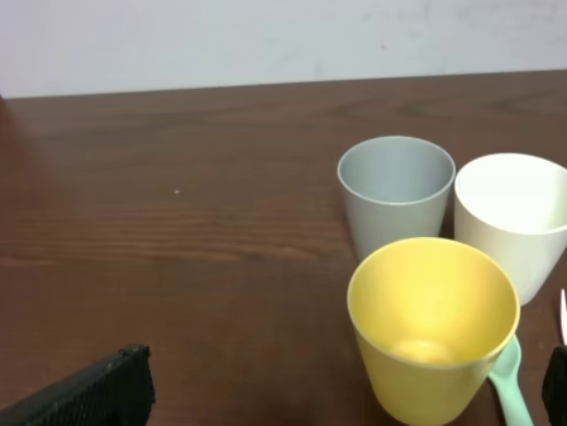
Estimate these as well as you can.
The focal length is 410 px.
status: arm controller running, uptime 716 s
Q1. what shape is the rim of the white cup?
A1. round

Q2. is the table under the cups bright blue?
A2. no, the table is dark brown.

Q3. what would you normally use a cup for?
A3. a cup is normally used for holding drinks.

Q4. How far ahead, along the approach direction, is the yellow cup at pixel (433, 326) from the gripper fingers in cm?
A4. ~12.6cm

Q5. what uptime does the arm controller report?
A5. it reports an uptime of 716 s.

